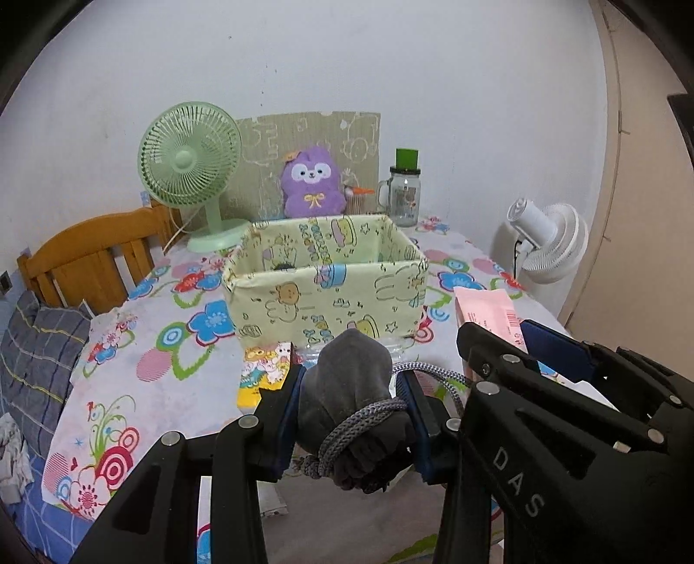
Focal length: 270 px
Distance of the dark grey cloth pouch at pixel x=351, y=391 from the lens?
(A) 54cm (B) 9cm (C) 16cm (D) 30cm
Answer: B
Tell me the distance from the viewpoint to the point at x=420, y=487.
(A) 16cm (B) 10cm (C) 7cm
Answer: A
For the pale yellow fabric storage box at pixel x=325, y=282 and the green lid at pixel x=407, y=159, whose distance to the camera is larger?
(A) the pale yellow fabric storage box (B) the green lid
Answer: B
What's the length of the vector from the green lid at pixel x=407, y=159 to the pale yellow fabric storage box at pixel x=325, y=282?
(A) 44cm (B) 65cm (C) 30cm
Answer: A
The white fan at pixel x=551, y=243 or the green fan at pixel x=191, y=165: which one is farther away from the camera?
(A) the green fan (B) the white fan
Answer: B
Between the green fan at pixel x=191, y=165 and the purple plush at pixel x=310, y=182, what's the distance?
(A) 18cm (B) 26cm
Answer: B
